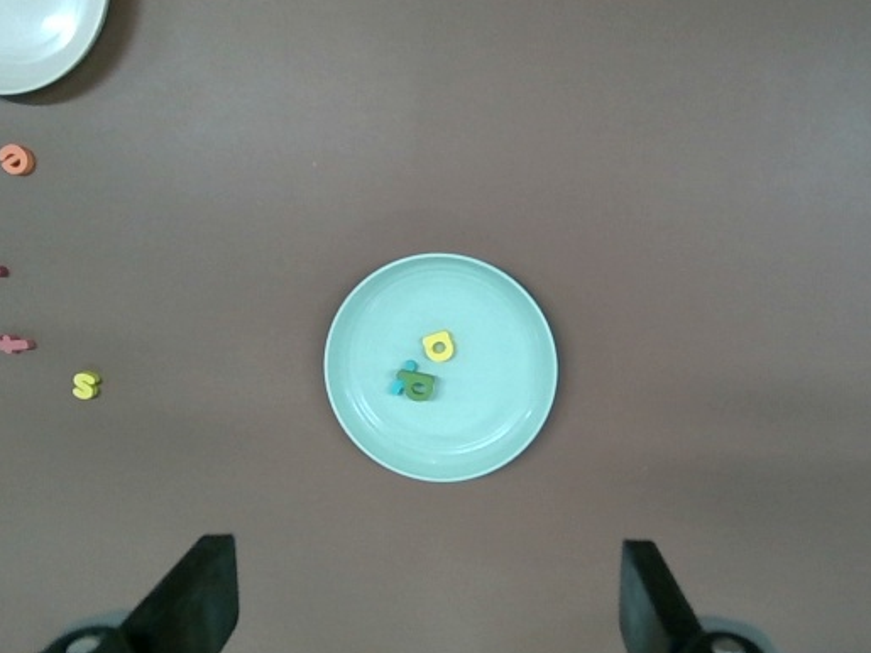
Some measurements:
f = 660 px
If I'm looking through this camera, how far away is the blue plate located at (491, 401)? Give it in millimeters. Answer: Roughly 578 millimeters.
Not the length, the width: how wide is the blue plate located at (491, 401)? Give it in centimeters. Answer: Roughly 19.9 centimeters.
